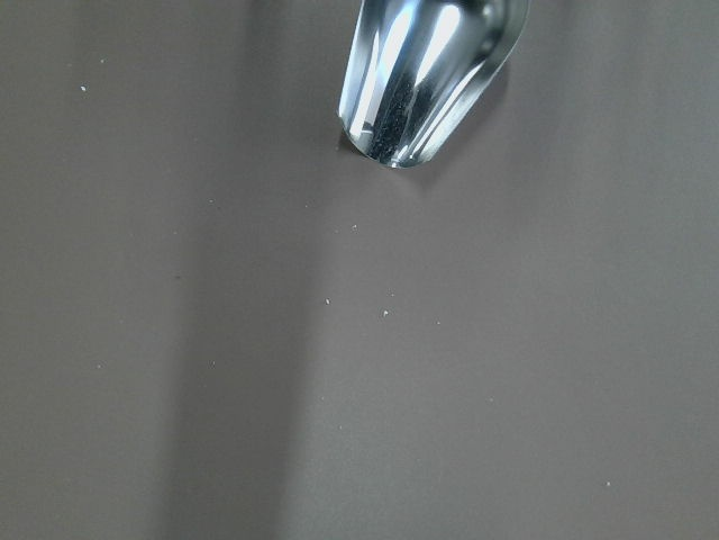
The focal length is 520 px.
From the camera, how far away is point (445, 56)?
32.2 cm

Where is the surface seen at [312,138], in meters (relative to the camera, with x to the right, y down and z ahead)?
(-0.033, -0.088, 0.352)

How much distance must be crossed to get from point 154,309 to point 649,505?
36.4 centimetres

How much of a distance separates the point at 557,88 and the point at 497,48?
56 millimetres

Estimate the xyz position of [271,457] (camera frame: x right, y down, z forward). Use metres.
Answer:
(-0.063, 0.132, 0.362)

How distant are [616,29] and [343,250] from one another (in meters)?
0.230

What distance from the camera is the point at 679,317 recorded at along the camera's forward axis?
34.3cm

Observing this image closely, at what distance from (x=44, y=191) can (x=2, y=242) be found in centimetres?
4.7

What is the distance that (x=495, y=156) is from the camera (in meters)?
0.346

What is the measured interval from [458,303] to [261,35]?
0.225 metres

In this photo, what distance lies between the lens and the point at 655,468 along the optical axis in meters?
0.348

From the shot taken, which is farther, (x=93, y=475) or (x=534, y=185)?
(x=93, y=475)

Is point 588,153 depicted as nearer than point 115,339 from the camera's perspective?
Yes

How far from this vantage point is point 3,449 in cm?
37.3

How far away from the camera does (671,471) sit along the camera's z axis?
0.348 m

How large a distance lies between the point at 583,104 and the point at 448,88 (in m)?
0.094

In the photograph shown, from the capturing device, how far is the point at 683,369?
1.130 feet

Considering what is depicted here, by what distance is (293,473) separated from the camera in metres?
0.362

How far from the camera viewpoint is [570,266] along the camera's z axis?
0.346 meters

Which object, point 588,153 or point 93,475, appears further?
point 93,475

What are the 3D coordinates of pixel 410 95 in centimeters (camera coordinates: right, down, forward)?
(3.1, -10.9, 32.7)
